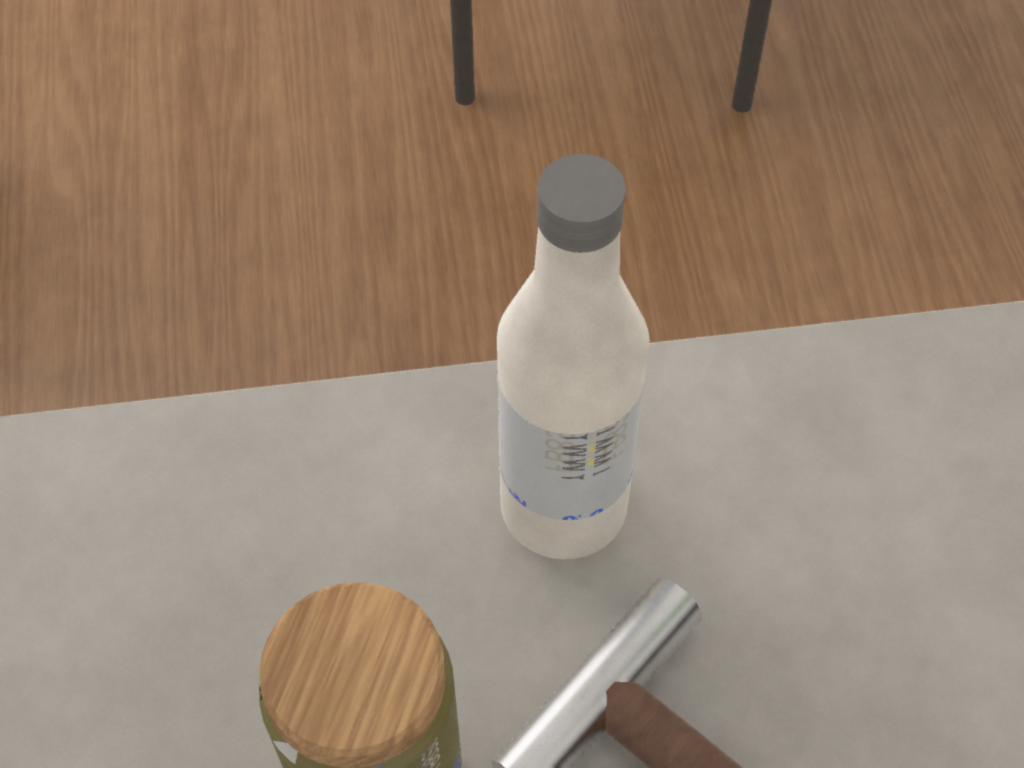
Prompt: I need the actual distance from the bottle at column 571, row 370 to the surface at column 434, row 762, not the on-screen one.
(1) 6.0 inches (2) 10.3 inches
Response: 1

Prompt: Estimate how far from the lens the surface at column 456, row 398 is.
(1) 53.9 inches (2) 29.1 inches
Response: 2

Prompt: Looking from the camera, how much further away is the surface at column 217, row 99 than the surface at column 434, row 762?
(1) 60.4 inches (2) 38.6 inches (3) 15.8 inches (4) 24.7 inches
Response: 1

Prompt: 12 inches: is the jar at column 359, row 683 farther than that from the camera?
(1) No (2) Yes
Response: 2

